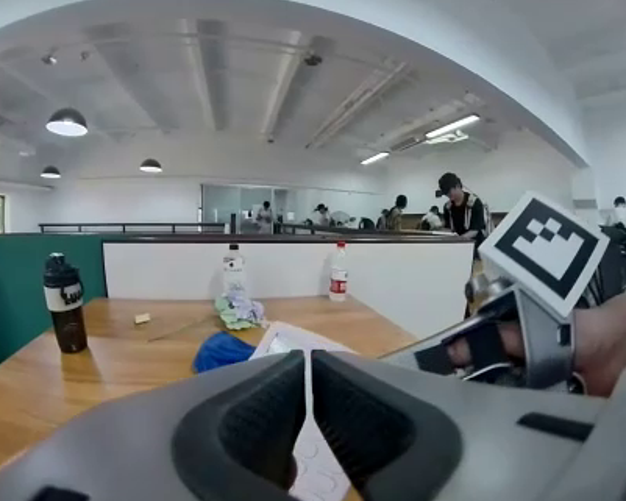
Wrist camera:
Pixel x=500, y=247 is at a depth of 12.1 centimeters.
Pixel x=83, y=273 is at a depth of 64.4 centimeters.
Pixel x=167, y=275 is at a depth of 74.5 centimeters.
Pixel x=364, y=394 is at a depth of 7.1 centimeters.
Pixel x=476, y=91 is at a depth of 136.8 centimeters.
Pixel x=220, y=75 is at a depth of 308.0 centimeters.
